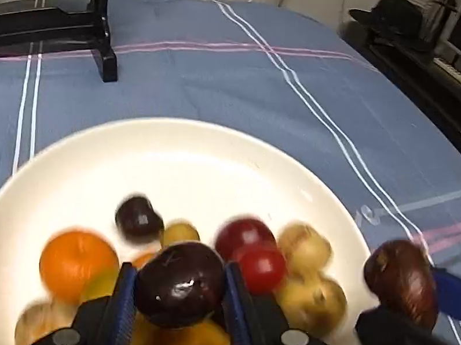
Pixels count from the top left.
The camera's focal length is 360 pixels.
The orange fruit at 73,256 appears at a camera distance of 18 cm.
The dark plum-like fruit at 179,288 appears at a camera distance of 10 cm.
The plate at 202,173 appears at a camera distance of 28 cm.
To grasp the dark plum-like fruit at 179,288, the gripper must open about 3 cm.
